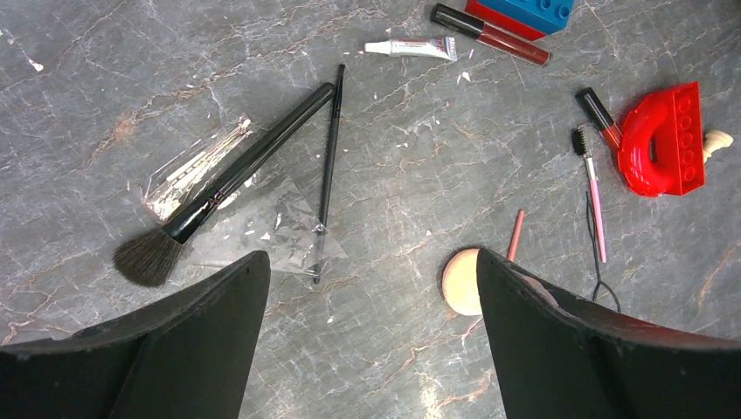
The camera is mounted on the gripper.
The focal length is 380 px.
With the gripper held still, toward which side of the image should the big black brush near (145, 257) be moved to come in line with it? -> right
Is the thin brush near (578, 135) within 400 mm of the gripper fingertips along a straight line? -> yes
With the big black brush near (145, 257) as the fixed target, is the thin brush near (578, 135) moved down or up in the image? -> down
which direction does the small white tube near (439, 47) need to be dragged to reach the big black brush near (145, 257), right or left? -> left
To reach the dark red lip tube near (587, 99), which way would the big black brush near (145, 257) need to slide across the image, right or left? -> right
If someone slid the small white tube near (439, 47) over to the thin brush near (578, 135), would it travel up or down in the frame? -> down
